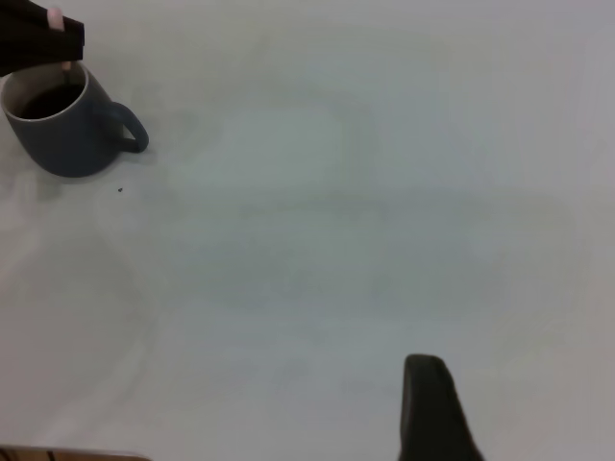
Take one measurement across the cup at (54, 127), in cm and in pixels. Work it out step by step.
Real span ≈ 9.1 cm
Edge pixels: (25, 147), (106, 93)
Apparent span = √((106 − 25)² + (147 − 93)²) = 97 px
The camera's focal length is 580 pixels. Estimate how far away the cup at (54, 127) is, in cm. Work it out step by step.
Distance = focal length × real span / apparent span = 580 × 9.1 / 97 = 54.4 cm
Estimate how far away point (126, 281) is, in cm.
53.3
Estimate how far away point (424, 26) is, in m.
0.683
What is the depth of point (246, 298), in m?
0.519
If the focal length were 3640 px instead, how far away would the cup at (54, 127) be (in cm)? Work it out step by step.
Distance = focal length × real span / apparent span = 3640 × 9.1 / 97 = 341.5 cm
